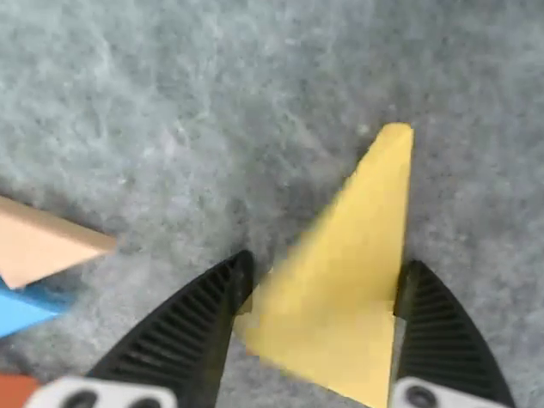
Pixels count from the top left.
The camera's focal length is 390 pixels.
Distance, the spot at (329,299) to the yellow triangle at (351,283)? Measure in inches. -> ~0.3 inches
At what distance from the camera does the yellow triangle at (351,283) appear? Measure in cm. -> ~11.3 centimetres
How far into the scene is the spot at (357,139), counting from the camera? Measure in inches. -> ~4.2 inches
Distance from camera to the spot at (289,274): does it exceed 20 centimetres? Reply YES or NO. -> NO
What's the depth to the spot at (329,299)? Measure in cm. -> ~11.4 centimetres
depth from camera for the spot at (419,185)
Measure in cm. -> ~11.0 centimetres
